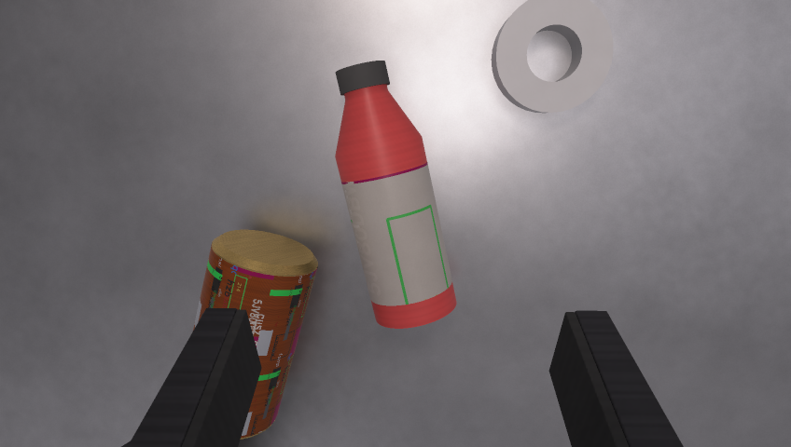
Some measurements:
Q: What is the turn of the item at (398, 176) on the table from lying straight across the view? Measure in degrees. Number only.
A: 77
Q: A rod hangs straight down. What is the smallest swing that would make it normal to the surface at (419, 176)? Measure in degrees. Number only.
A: 52
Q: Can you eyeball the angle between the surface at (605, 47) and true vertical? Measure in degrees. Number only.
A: 90
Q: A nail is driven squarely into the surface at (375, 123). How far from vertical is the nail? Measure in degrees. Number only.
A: 26
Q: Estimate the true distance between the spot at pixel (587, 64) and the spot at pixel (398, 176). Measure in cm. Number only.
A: 13.0
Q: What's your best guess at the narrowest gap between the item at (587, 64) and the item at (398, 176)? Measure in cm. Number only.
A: 5.7
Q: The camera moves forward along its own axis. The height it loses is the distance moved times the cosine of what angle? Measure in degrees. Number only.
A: 13
